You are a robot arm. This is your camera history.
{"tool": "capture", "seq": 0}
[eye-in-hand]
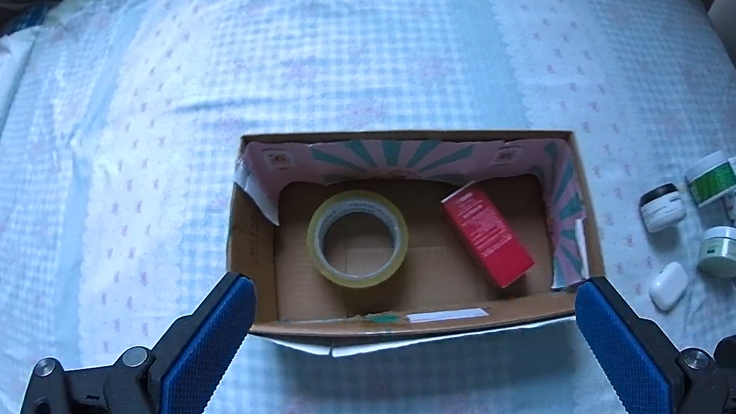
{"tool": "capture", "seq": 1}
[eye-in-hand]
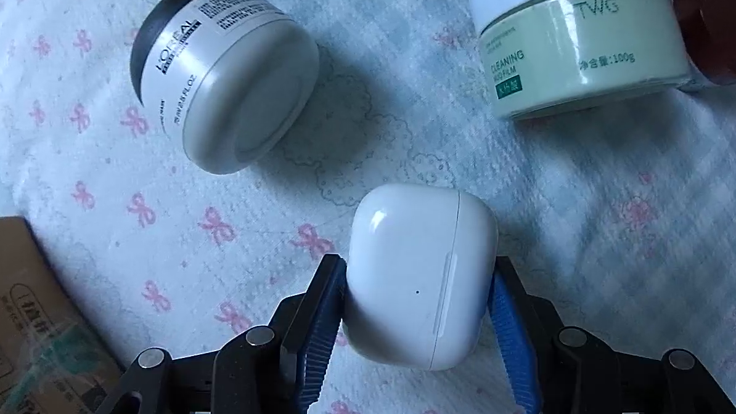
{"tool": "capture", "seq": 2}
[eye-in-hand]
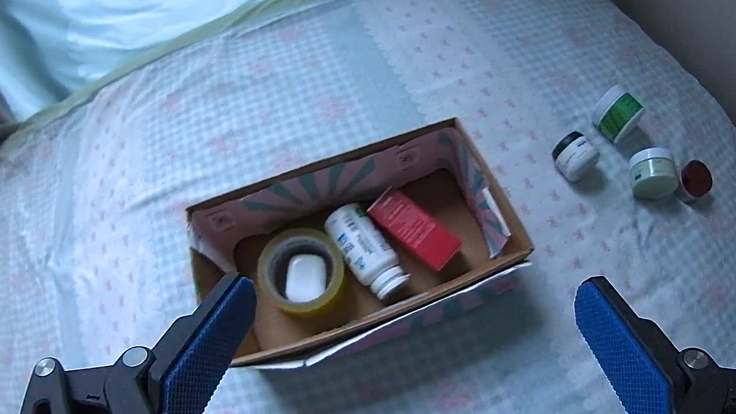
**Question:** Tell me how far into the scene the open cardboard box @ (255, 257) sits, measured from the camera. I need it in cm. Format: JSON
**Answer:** {"result_cm": 42.0}

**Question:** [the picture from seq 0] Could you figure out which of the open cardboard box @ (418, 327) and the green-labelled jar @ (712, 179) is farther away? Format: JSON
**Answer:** {"result": "green-labelled jar"}

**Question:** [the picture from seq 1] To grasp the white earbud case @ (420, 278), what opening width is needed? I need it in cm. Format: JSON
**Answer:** {"result_cm": 4.1}

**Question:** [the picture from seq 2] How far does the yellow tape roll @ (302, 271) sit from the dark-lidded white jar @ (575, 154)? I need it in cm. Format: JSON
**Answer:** {"result_cm": 35.7}

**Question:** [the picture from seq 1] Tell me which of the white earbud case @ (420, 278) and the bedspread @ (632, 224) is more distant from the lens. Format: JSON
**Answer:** {"result": "bedspread"}

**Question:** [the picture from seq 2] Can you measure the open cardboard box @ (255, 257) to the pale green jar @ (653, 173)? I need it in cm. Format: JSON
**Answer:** {"result_cm": 51.0}

